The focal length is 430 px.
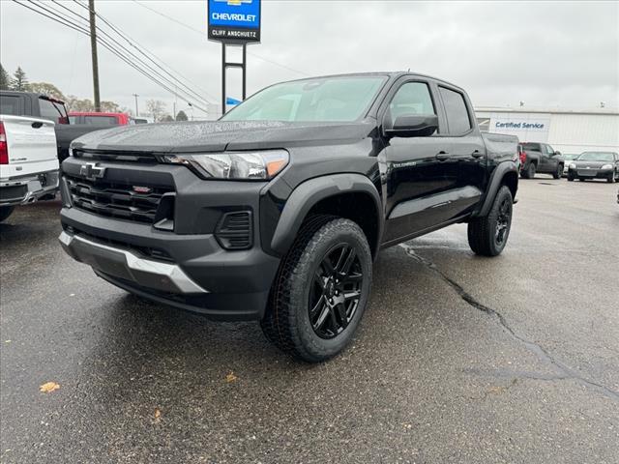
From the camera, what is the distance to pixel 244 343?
284cm

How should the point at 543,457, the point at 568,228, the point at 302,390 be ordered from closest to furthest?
the point at 543,457, the point at 302,390, the point at 568,228

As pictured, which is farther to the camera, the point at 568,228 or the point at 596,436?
the point at 568,228

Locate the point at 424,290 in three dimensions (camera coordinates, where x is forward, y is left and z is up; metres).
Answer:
(3.91, -1.04, -0.53)

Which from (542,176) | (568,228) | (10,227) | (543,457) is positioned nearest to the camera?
(543,457)

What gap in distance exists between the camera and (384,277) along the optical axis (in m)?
4.24

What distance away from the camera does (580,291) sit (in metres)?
4.05

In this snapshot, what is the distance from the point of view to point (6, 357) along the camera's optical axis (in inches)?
104

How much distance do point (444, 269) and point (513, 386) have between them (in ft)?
7.36

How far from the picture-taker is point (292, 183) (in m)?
2.20

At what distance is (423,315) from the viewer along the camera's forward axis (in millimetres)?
3338

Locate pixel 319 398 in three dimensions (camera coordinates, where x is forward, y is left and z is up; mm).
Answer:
(2266, -53, -875)

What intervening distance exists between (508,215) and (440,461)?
13.1 ft

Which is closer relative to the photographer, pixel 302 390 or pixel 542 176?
pixel 302 390

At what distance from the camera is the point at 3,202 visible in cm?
470

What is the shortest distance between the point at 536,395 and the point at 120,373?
231 cm

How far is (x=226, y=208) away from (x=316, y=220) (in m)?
0.62

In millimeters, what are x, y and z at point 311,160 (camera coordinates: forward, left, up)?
(2324, -13, 383)

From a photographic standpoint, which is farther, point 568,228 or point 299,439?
point 568,228

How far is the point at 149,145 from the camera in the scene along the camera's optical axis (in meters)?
2.17

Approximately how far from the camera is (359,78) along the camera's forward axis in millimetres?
3398

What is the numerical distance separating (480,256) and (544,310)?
168 cm

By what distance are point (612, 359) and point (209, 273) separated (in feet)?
8.46
